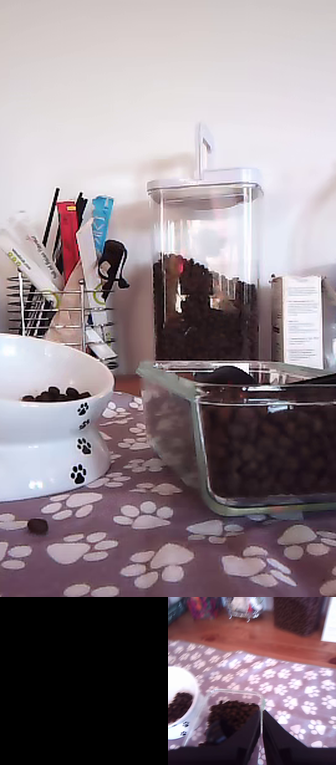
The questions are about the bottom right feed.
Tell me the distance between the camera and the paw-print cloth at (312, 698). Measure in millimetres. A rough figure will do. 350
What is the true 3D distance from the paw-print cloth at (312, 698) to pixel (218, 689) (millimetres)? A rough figure will do. 226
Is pixel (277, 628) farther from the camera than pixel (314, 657)? yes
Which one is more in the foreground, pixel (250, 740) or pixel (188, 715)? pixel (250, 740)
Camera-wise, pixel (218, 689) or pixel (220, 628), which is closer? pixel (218, 689)
what depth is pixel (226, 709) at
Measure in millimetres. A rough figure will do. 314
